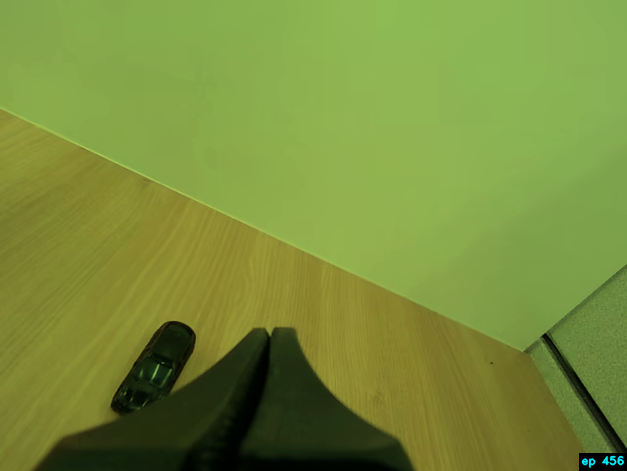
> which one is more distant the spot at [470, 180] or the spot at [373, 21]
I'd go with the spot at [470, 180].
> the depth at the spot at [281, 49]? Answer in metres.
It's roughly 0.338 metres from the lens.
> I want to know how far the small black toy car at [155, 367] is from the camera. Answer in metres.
0.232 metres.
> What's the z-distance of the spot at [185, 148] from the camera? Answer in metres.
I'd say 0.392 metres.
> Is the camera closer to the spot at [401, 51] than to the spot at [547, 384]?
yes
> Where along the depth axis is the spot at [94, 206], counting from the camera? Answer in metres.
I'd estimate 0.337 metres.
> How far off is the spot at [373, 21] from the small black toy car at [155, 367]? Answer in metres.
It comes to 0.318 metres.
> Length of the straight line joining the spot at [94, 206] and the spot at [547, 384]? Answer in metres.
That's roughly 0.579 metres.
